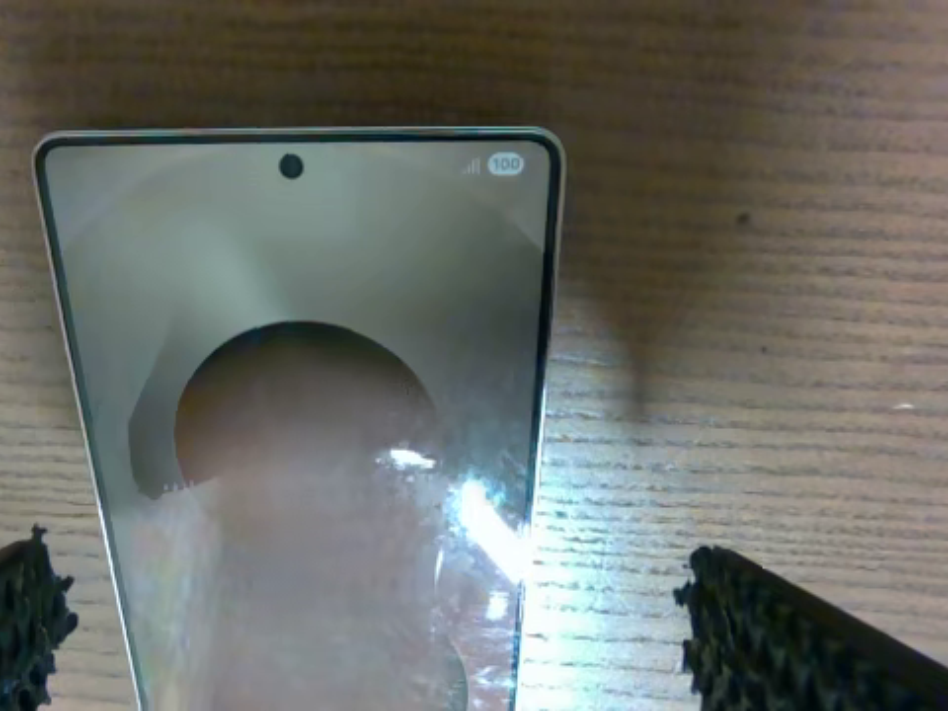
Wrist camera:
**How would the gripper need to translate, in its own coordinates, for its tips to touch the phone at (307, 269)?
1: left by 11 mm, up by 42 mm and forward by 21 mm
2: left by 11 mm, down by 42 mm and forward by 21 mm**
1

